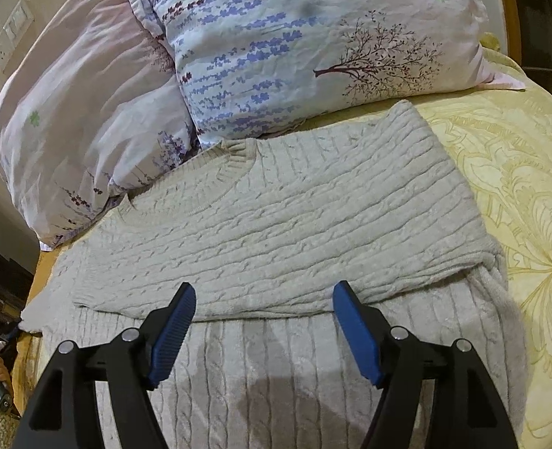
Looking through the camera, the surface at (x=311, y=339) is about 13.2 cm away.
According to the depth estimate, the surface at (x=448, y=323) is 9.6 cm from the camera.
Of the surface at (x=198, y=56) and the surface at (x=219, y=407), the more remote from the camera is the surface at (x=198, y=56).
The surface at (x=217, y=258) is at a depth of 18.0 cm.
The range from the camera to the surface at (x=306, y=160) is 20.9 cm.
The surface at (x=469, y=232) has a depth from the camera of 10.3 cm.
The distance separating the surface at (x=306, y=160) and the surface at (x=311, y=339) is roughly 14.7 cm.
